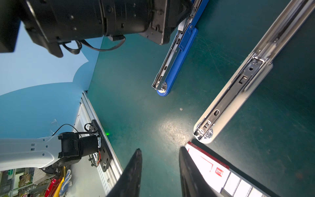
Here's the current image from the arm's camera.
how much left or right till im lined up with the staples near (236, 183)
Report lengths in m. No need to be exact. right: 0.12
vertical distance from gripper axis to the staples near (236, 183) (tool frame)? Report lengths in m. No need to be exact. down: 0.10
